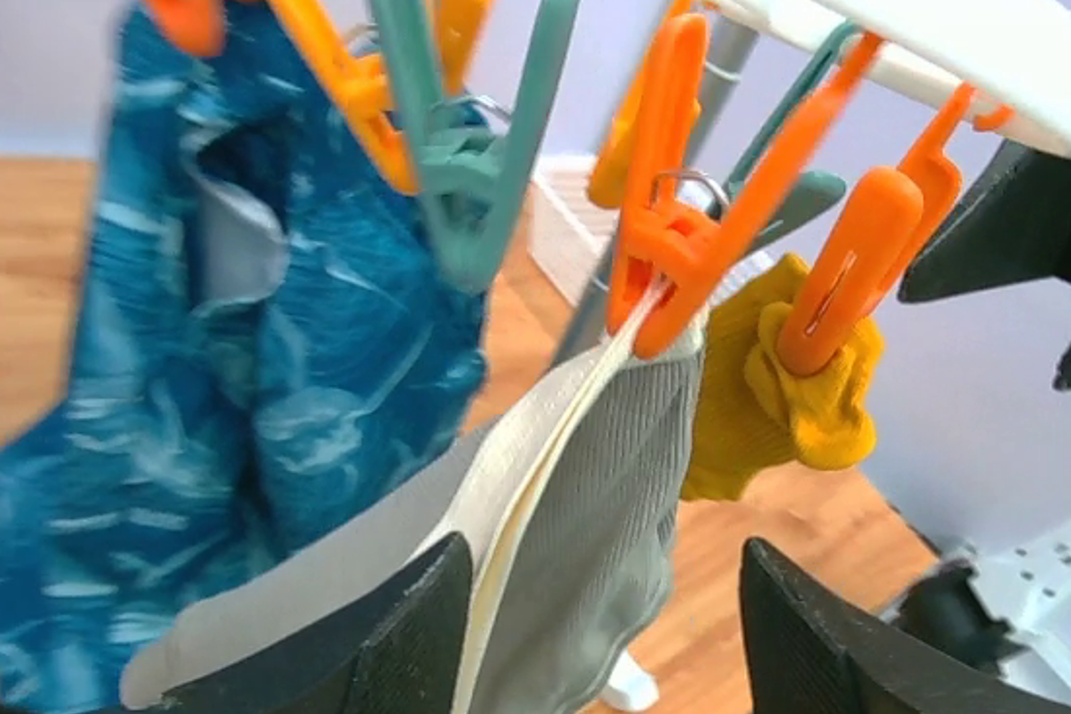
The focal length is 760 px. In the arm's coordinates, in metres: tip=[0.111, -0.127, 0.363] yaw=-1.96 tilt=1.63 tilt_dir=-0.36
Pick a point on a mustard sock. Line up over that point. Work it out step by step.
Mustard sock: pixel (762, 417)
Going straight down, the gripper lands: below the image
Error right in the image: about 0.051 m
Error up in the image: about 0.068 m
Image right, in the arm's axes = (cos(yaw), sin(yaw)) = (cos(-1.96), sin(-1.96)) = (-0.379, -0.925)
Image up, in the arm's axes = (-sin(yaw), cos(yaw)) = (0.925, -0.379)
Move = error right * image right + error up * image up = 0.051 * (-0.379, -0.925) + 0.068 * (0.925, -0.379) = (0.044, -0.073) m
Target = tip + move = (0.111, -0.127) + (0.044, -0.073) = (0.155, -0.200) m
Distance to move = sqrt(0.044^2 + (-0.073)^2) = 0.085 m
Lined up before moving (within 0.02 m)? 0.085 >= 0.02, so no
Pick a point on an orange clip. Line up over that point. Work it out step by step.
Orange clip: pixel (667, 240)
Going straight down, the gripper lands: below the image
Error right in the image: about -0.013 m
Error up in the image: about 0.028 m
Image right, in the arm's axes = (cos(yaw), sin(yaw)) = (cos(-1.96), sin(-1.96)) = (-0.379, -0.925)
Image up, in the arm's axes = (-sin(yaw), cos(yaw)) = (0.925, -0.379)
Move = error right * image right + error up * image up = -0.013 * (-0.379, -0.925) + 0.028 * (0.925, -0.379) = (0.031, 0.001) m
Target = tip + move = (0.111, -0.127) + (0.031, 0.001) = (0.142, -0.126) m
Distance to move = sqrt(0.031^2 + 0.001^2) = 0.031 m
Lined up before moving (within 0.02 m)? 0.031 >= 0.02, so no
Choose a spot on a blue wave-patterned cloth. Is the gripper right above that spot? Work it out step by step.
Blue wave-patterned cloth: pixel (253, 397)
Going straight down, the gripper lands: below the image
Error right in the image: about -0.104 m
Error up in the image: about 0.181 m
Image right, in the arm's axes = (cos(yaw), sin(yaw)) = (cos(-1.96), sin(-1.96)) = (-0.379, -0.925)
Image up, in the arm's axes = (-sin(yaw), cos(yaw)) = (0.925, -0.379)
Move = error right * image right + error up * image up = -0.104 * (-0.379, -0.925) + 0.181 * (0.925, -0.379) = (0.207, 0.028) m
Target = tip + move = (0.111, -0.127) + (0.207, 0.028) = (0.318, -0.099) m
Distance to move = sqrt(0.207^2 + 0.028^2) = 0.209 m
Lined up (within 0.02 m)? 0.209 >= 0.02, so no
